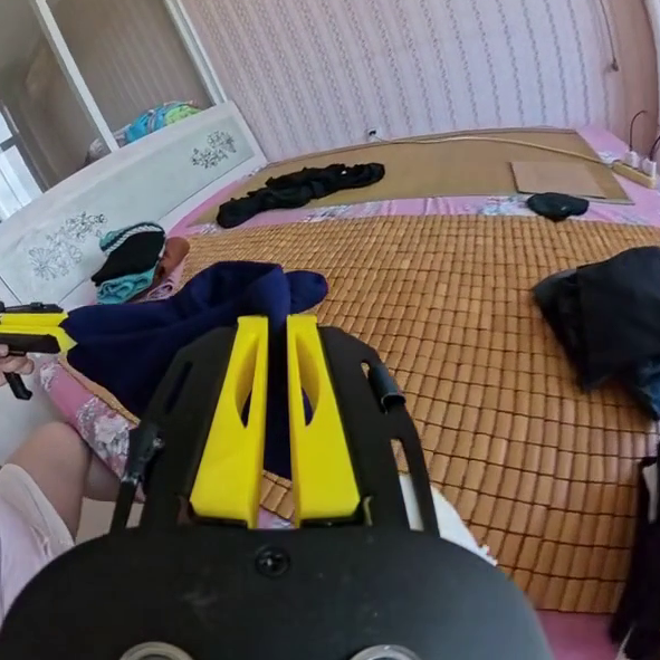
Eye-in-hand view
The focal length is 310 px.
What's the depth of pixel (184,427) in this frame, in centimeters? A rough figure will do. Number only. 7
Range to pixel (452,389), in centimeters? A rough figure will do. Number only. 53
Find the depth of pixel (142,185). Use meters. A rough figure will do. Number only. 1.41
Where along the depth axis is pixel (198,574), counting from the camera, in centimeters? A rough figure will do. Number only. 4
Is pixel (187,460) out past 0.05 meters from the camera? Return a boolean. true
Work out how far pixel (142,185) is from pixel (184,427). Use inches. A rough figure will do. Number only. 73
